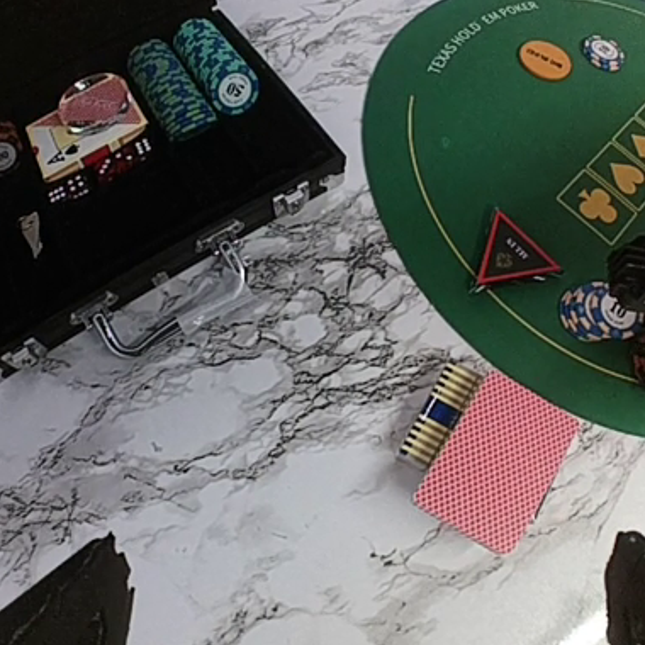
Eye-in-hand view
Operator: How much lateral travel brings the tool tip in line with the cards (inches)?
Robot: 2.8 in right
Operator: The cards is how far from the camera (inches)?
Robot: 11.7 in
